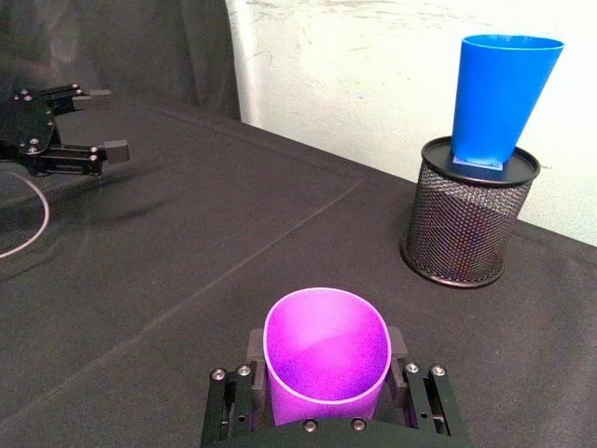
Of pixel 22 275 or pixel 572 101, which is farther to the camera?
pixel 572 101

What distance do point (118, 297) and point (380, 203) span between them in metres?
0.28

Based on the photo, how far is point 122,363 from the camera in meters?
0.25

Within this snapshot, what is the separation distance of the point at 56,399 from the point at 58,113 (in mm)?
256

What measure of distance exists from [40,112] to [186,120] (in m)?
0.34

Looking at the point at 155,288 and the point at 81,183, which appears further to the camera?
the point at 81,183

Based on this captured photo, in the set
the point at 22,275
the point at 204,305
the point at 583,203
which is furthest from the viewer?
the point at 583,203

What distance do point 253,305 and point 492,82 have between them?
23.0 cm

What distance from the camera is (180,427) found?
0.694ft

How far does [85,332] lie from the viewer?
268 mm

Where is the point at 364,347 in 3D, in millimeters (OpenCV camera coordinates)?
(29, 55, 163)

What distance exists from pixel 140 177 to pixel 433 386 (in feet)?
1.43

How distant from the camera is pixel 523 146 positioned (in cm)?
58.4

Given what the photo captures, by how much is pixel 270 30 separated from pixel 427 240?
762 millimetres

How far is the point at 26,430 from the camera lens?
211mm

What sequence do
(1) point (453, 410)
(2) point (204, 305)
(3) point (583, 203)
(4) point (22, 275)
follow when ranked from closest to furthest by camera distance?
(1) point (453, 410) < (2) point (204, 305) < (4) point (22, 275) < (3) point (583, 203)

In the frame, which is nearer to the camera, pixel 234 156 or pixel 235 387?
pixel 235 387

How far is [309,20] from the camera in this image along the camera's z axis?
2.544 feet

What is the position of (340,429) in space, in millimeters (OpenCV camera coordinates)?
(12, 58, 103)

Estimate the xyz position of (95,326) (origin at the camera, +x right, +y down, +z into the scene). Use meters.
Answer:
(-0.152, 0.076, 0.273)

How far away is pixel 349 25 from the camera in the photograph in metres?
0.71

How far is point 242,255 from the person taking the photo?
1.112ft

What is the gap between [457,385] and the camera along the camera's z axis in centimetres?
23.0
